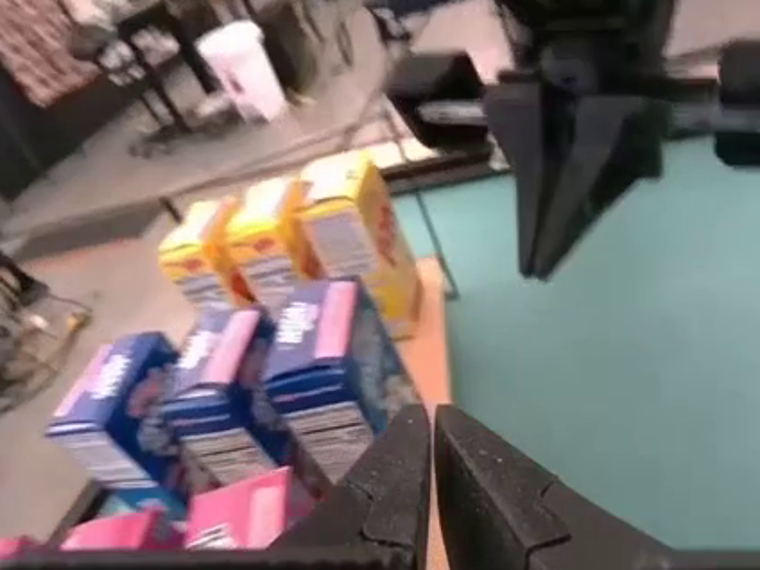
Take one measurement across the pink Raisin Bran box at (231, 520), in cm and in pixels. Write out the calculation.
Physical span: about 4.6 cm
Edges: (187, 535), (308, 496)
Span in the image = sqrt((308 - 187)^2 + (535 - 496)^2) = 127 px
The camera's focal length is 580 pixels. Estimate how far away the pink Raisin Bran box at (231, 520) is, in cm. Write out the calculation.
Depth = focal length * physical span / span in the image = 580 * 4.6 / 127 = 21.0 cm
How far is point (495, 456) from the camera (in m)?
0.08
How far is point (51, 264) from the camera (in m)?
3.72
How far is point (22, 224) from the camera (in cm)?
459.1
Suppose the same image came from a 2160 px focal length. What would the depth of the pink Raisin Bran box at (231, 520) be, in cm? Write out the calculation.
Depth = focal length * physical span / span in the image = 2160 * 4.6 / 127 = 78.2 cm
